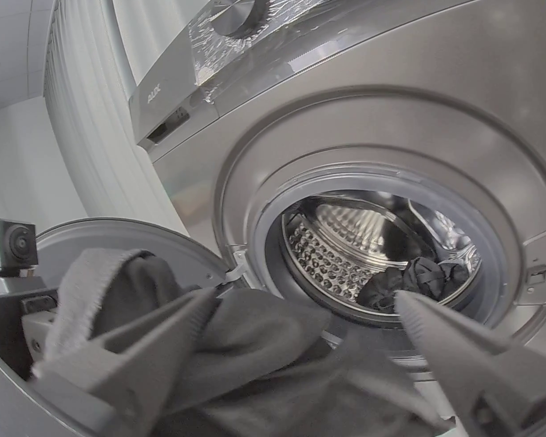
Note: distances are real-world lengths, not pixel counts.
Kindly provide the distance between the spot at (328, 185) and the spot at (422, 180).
Roughly 8.6 cm.

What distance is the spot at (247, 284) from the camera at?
Roughly 39.0 cm.

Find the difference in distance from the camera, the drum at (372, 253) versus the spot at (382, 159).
Roughly 42.5 cm.

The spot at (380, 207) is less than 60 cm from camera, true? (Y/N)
Y.

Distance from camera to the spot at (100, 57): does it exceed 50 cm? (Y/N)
Y.

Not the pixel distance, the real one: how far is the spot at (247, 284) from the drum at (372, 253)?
Roughly 37.8 cm.

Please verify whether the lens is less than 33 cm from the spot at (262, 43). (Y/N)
Y.

